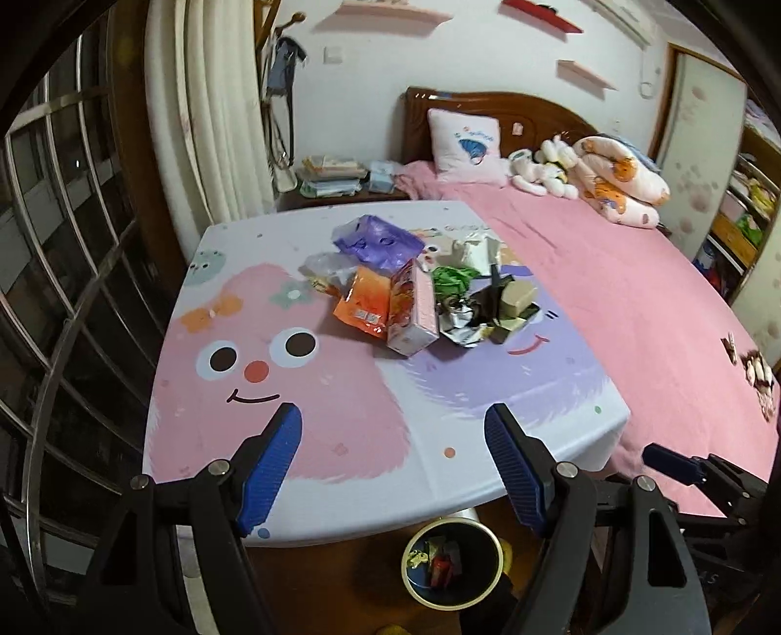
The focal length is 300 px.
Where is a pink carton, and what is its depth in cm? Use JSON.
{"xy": [414, 313], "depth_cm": 34.6}
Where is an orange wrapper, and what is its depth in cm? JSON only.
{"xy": [364, 299], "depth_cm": 40.2}
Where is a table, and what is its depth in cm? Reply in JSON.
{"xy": [341, 429], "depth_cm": 31.2}
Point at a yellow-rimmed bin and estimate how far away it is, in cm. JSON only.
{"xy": [450, 560], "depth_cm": 66.8}
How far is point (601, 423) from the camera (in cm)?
32.1
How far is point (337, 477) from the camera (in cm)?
27.5
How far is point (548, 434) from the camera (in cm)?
31.4
